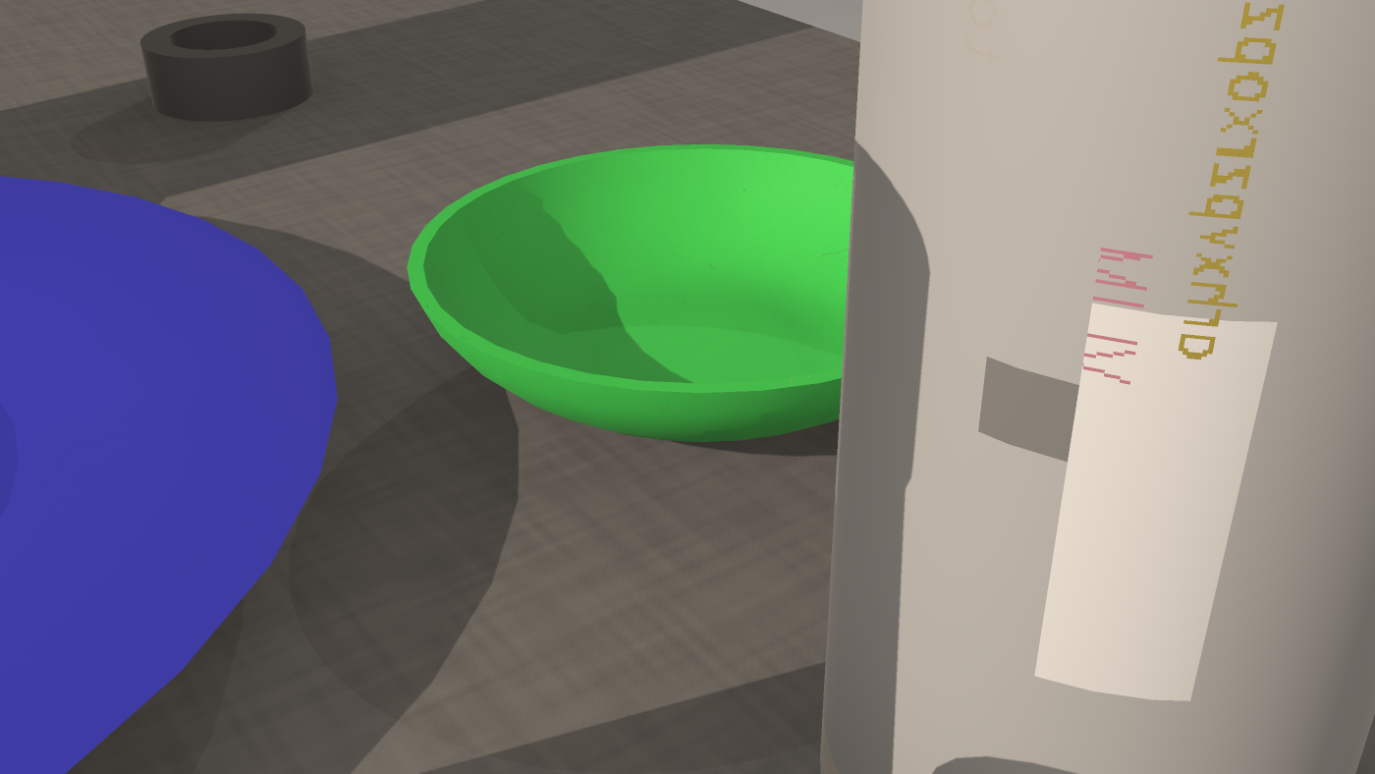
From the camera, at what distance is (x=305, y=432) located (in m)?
0.227

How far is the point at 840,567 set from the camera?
0.154 meters

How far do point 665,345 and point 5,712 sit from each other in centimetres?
14.2

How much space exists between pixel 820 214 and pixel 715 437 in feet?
0.292

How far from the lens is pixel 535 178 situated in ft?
0.993

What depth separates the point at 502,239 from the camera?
0.965 ft

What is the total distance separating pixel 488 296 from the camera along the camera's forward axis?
282 millimetres

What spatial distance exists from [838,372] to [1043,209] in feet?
0.378

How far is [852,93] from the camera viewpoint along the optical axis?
16.95 inches

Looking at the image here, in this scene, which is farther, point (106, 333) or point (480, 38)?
point (480, 38)

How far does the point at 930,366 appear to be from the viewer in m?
0.126

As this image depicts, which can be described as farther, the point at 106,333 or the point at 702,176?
the point at 702,176

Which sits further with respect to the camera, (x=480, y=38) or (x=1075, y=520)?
(x=480, y=38)

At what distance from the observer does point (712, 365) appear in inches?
10.76

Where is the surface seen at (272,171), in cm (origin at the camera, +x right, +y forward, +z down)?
(-11.2, 37.6, -5.8)

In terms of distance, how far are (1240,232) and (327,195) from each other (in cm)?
29.1

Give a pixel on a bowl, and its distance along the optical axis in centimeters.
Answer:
[652,288], 30.4 centimeters

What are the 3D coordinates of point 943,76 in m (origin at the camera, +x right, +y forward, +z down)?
(0.021, 0.114, -0.025)
